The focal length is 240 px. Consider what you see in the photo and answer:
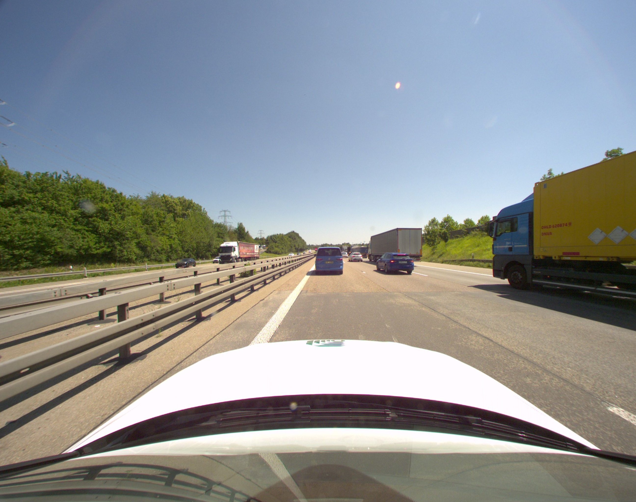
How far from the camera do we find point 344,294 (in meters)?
8.49

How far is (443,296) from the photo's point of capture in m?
7.91

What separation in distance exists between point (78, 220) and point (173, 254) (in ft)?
71.3

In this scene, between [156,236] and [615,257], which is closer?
[615,257]

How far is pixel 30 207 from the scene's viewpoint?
2485 centimetres

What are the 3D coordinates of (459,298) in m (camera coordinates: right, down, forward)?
(4.31, 1.53, 7.47)

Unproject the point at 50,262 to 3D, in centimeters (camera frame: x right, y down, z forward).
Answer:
(-2934, 140, 2570)

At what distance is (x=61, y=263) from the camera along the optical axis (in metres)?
27.3

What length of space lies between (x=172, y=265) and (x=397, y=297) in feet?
149

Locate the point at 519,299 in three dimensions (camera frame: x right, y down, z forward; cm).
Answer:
(622, 154, 752)

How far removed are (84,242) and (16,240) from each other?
773 cm

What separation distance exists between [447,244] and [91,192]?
57.1m

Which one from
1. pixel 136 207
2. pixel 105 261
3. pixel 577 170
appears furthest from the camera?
pixel 136 207

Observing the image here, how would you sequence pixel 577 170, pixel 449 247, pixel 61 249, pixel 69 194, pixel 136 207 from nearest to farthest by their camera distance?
pixel 577 170 → pixel 61 249 → pixel 69 194 → pixel 449 247 → pixel 136 207

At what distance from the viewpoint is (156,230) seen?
48661mm

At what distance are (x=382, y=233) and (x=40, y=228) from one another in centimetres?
3661

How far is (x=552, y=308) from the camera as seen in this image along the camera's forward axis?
613 cm

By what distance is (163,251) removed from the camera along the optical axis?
153 ft

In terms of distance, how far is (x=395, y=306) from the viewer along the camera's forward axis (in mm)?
6559

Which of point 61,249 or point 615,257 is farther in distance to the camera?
point 61,249

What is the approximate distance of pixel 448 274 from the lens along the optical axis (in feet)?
51.6

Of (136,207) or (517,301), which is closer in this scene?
(517,301)

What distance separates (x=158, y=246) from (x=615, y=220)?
183 feet
